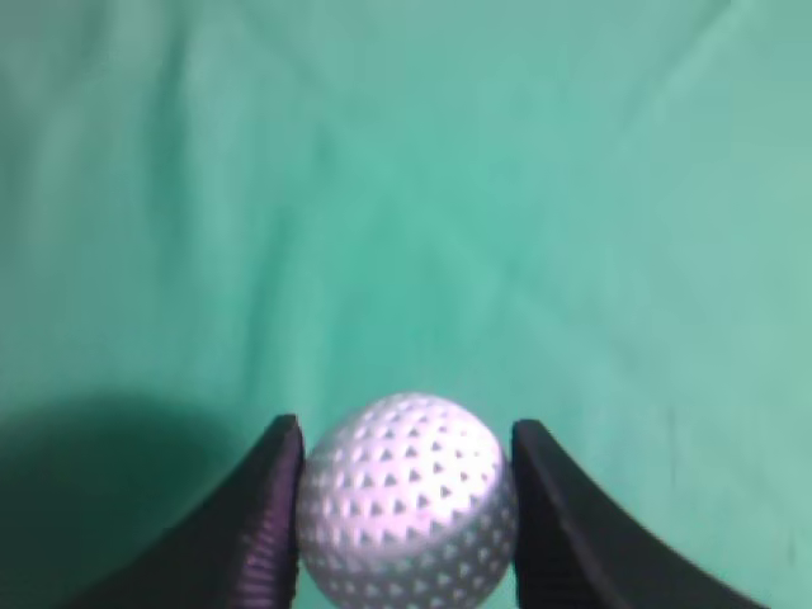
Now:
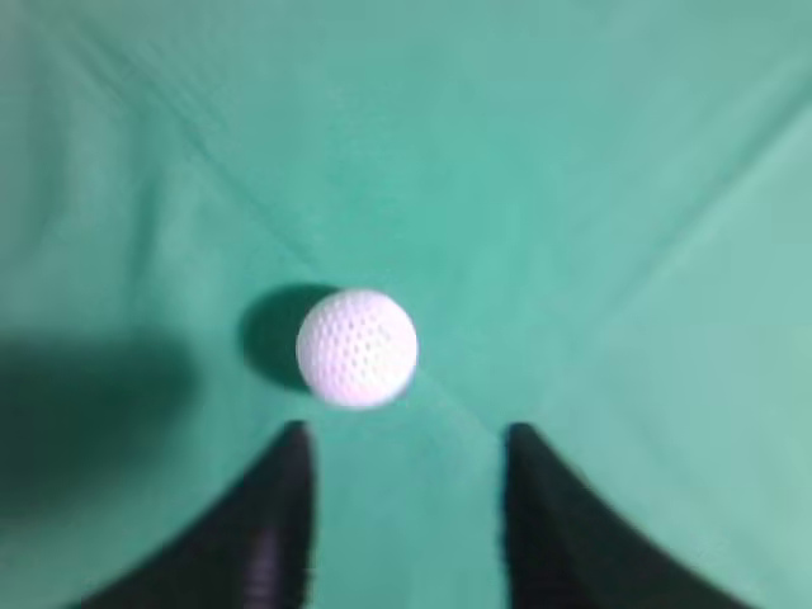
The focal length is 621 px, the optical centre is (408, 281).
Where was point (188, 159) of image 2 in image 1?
out of view
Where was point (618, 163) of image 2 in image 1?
out of view
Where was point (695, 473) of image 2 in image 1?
[689, 266]
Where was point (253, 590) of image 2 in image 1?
on the gripper
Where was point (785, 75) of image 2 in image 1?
out of view
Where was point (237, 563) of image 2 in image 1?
on the gripper
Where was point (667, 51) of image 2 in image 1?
out of view
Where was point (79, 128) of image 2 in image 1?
out of view
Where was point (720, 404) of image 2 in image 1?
[709, 200]
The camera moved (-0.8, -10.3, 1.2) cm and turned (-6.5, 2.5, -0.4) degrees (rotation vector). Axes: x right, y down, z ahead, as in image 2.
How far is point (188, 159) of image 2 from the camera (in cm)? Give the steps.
Match in image 1: out of view, so can't triangulate
Estimated depth ≈ 22.7 cm
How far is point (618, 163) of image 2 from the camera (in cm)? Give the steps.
Match in image 1: out of view, so can't triangulate
Estimated depth ≈ 23.0 cm
